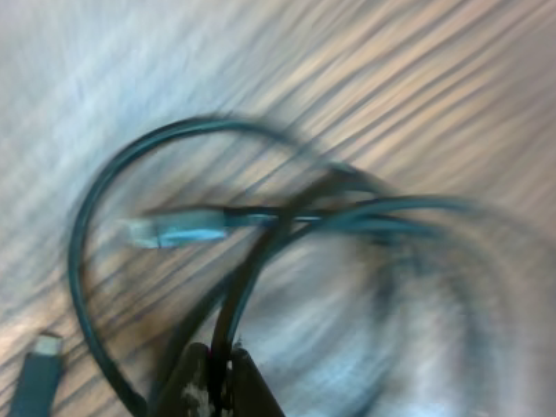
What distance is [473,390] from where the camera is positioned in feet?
0.58

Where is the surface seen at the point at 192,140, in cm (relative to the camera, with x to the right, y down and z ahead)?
(-2.9, -2.3, 14.8)

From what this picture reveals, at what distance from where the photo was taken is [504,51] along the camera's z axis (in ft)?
0.56

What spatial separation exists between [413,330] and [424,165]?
6.0 cm

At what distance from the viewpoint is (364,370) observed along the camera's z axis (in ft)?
0.55

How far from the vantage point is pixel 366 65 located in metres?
0.16

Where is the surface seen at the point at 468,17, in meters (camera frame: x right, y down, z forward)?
(0.066, -0.067, 0.166)

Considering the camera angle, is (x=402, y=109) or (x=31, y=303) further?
(x=402, y=109)

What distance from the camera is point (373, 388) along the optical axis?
168 millimetres

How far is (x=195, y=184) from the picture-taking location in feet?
0.49

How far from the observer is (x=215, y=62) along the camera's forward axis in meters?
0.15

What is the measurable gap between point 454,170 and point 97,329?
13.7 centimetres

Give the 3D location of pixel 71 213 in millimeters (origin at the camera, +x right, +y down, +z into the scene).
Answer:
(-68, 2, 141)

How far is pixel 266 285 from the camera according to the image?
156mm

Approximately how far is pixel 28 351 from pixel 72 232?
43 millimetres

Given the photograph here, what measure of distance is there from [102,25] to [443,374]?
0.565 feet

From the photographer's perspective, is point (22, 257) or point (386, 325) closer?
point (22, 257)

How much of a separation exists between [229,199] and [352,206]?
0.04m

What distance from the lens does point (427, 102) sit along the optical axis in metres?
0.17

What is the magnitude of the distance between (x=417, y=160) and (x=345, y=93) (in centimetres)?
3.5
